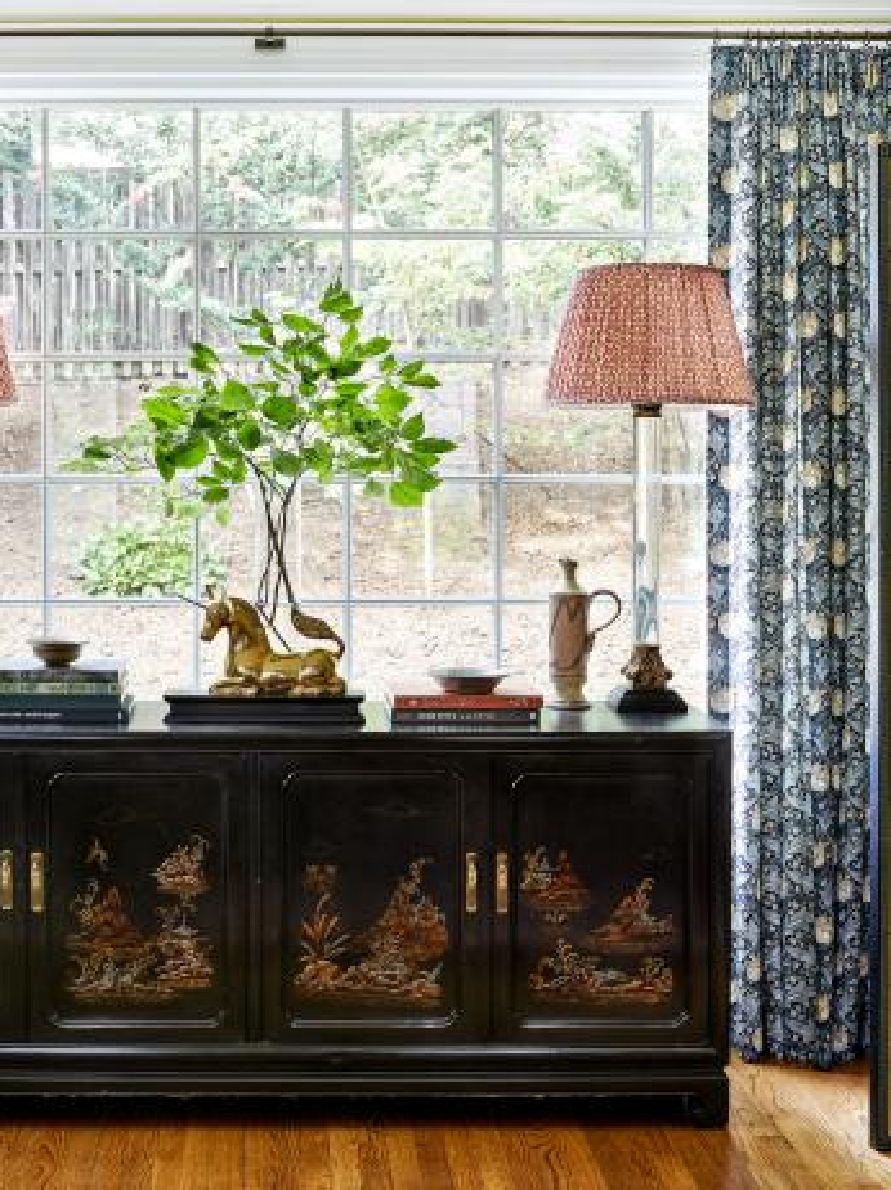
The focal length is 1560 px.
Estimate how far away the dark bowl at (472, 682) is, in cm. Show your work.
Endpoints: (431, 677), (505, 677)
Actual size ~ 16.8 cm
Apparent size = 505 - 431 = 74 px
Depth = focal length * actual size / apparent size = 1560 * 16.8 / 74 = 354.2 cm
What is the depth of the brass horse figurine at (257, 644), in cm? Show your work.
Endpoints: (200, 641), (340, 641)
Actual size ~ 31.9 cm
Apparent size = 340 - 200 = 140 px
Depth = focal length * actual size / apparent size = 1560 * 31.9 / 140 = 355.5 cm
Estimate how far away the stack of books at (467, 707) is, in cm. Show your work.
Endpoints: (390, 710), (543, 708)
Actual size ~ 34.3 cm
Apparent size = sqrt((543 - 390)**2 + (710 - 708)**2) = 153 px
Depth = focal length * actual size / apparent size = 1560 * 34.3 / 153 = 349.7 cm
